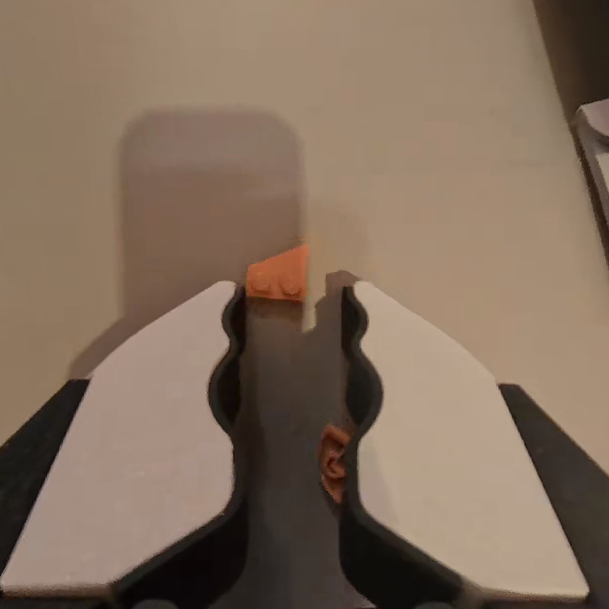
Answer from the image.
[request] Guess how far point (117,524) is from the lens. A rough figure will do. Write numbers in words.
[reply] Three inches
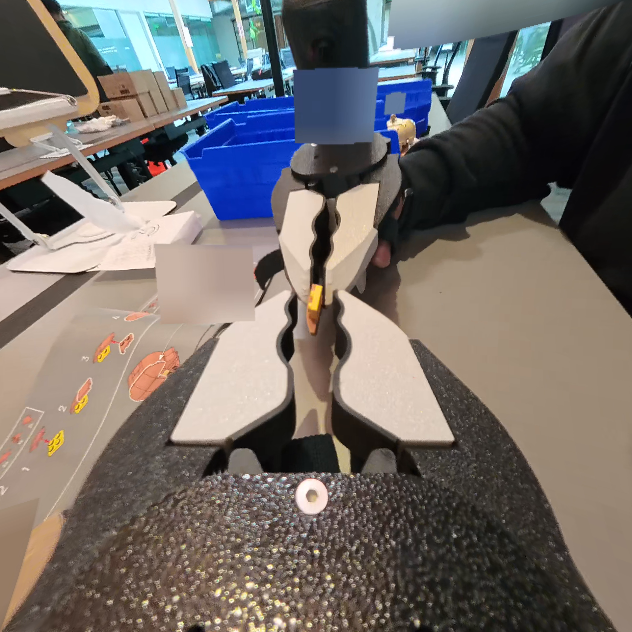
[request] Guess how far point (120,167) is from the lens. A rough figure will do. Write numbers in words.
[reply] Seventy-eight inches
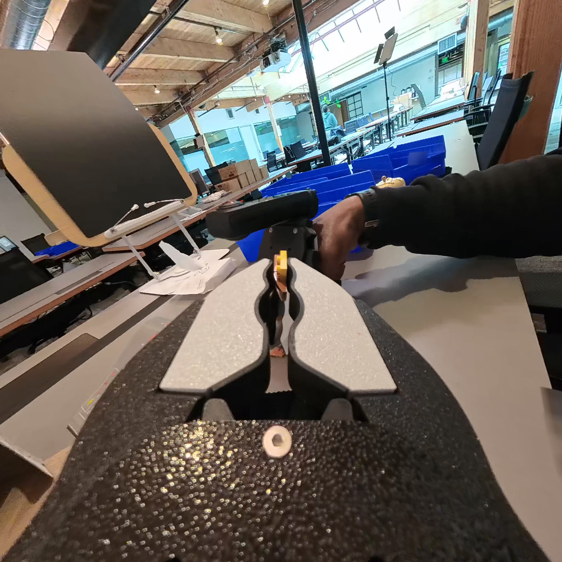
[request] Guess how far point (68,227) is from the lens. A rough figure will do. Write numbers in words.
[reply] Twenty inches
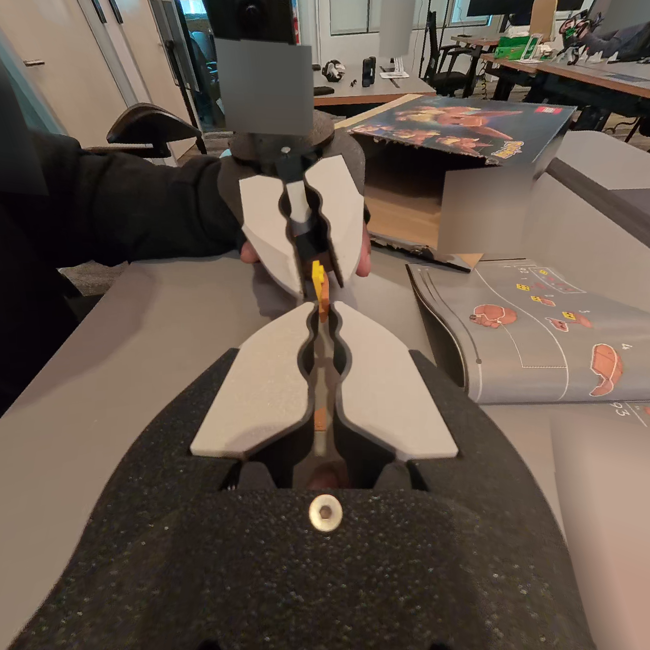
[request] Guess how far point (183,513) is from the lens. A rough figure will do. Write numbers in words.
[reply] Two inches
